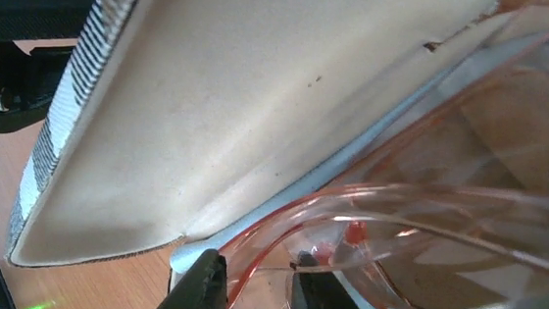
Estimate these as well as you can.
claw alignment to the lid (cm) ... 0.2 to the left and 5.8 up
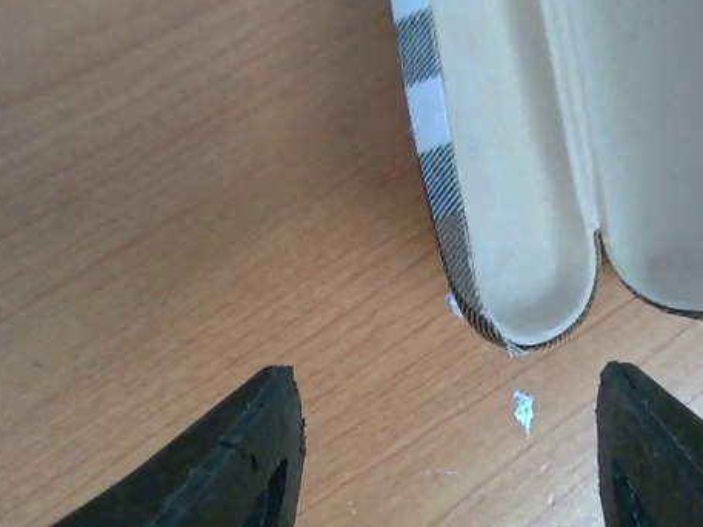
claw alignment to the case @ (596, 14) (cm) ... 4.7 to the right and 4.0 up
